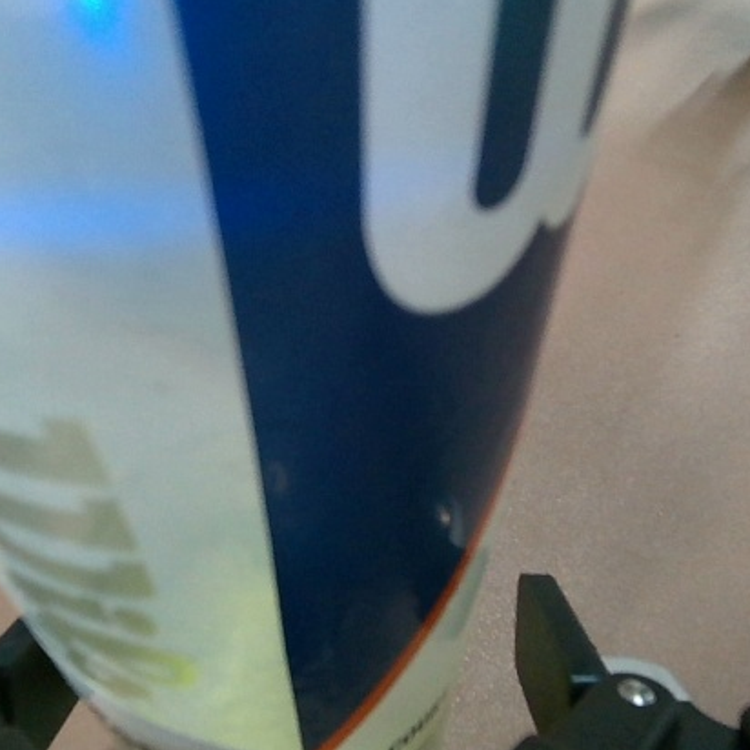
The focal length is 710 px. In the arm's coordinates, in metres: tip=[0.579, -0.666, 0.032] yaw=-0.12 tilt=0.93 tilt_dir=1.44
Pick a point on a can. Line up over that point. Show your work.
Can: pixel (222, 308)
Going straight down, the gripper lands at: (317, 681)
Error right in the picture: about -0.001 m
Error up in the picture: about -0.029 m (measured parallel to the ground, though from here the point appears above the landing spot)
Picture right, in the arm's axes = (cos(yaw), sin(yaw)) = (cos(-0.12), sin(-0.12)) = (0.993, -0.120)
Picture up, in the arm's axes = (-sin(yaw), cos(yaw)) = (0.120, 0.993)
Move = error right * picture right + error up * picture up = -0.001 * (0.993, -0.120) + (-0.029) * (0.120, 0.993) = (-0.004, -0.029) m
Goal = tip + move = (0.579, -0.666) + (-0.004, -0.029) = (0.575, -0.695) m
Distance to move = sqrt((-0.004)^2 + (-0.029)^2) = 0.029 m
Lined up already (within 0.02 m)? 0.029 >= 0.02, so no
